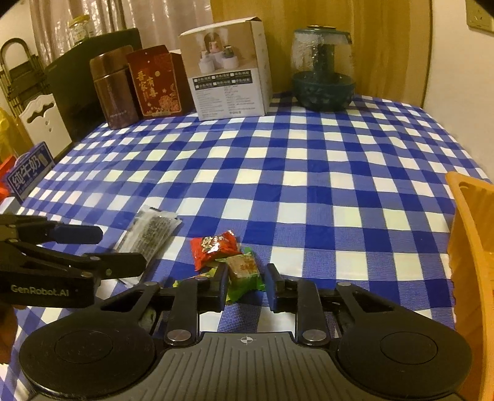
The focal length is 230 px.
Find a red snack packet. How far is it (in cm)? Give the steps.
Pixel: (208, 248)
Opposite edges: (193, 255), (235, 238)
Apparent span = sqrt((235 - 193)^2 + (255 - 238)^2) = 45 px
Actual span: about 3.9 cm
Distance from the camera = focal length * actual span / apparent span = 230 * 3.9 / 45 = 19.9 cm
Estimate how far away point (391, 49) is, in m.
0.339
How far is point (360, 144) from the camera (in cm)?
29.9
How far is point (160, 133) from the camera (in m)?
0.405
